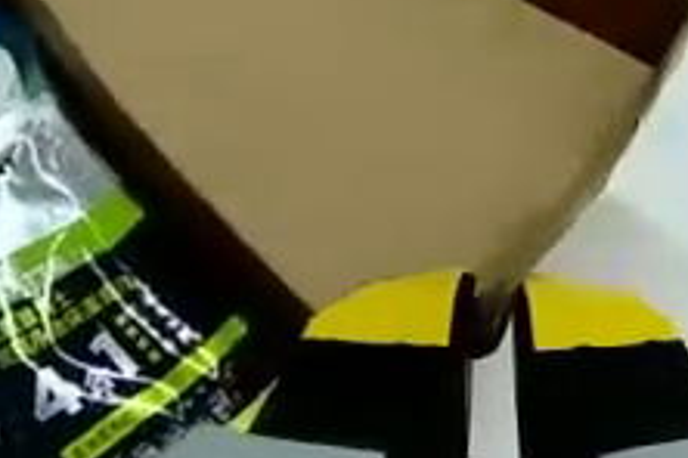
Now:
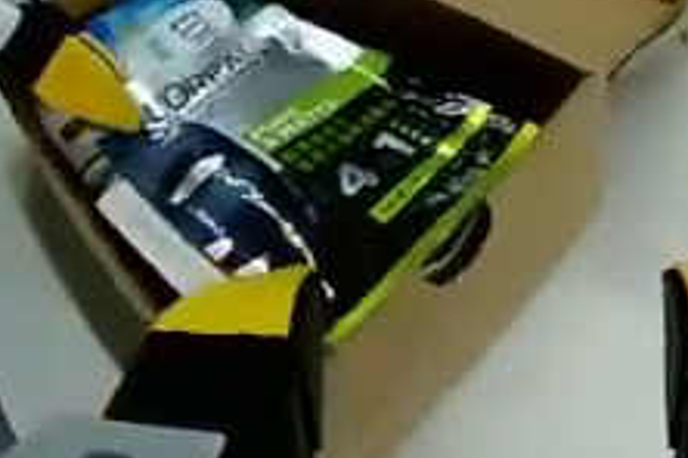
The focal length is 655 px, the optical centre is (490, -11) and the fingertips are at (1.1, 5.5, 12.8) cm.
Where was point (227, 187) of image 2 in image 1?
out of view
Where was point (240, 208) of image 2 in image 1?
out of view
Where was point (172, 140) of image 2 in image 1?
out of view
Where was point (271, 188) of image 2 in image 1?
out of view
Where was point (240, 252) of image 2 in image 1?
out of view
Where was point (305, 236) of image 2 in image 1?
out of view
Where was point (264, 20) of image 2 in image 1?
[29, 111]
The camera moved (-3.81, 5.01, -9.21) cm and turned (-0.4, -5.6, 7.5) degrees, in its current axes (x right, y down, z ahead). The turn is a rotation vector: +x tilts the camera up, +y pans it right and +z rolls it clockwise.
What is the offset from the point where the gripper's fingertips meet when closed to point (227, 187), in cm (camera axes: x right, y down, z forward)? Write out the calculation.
Same point in image 1: out of view, so can't triangulate
Depth ≈ 21.0 cm
Right of the camera ≈ -9.2 cm
Down from the camera ≈ 7.0 cm
Offset = (right, down, depth) - fingertips = (-9.2, 7.0, 21.0) - (1.1, 5.5, 12.8) = (-10.3, 1.5, 8.2) cm
Would closing now pinch that exact spot? no
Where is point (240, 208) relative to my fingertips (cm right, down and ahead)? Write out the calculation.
Same point in image 1: out of view, so can't triangulate
Depth ≈ 20.3 cm
Right of the camera ≈ -8.5 cm
Down from the camera ≈ 7.5 cm
Offset = (right, down, depth) - fingertips = (-8.5, 7.5, 20.3) - (1.1, 5.5, 12.8) = (-9.6, 2.0, 7.5) cm
Would closing now pinch that exact spot? no
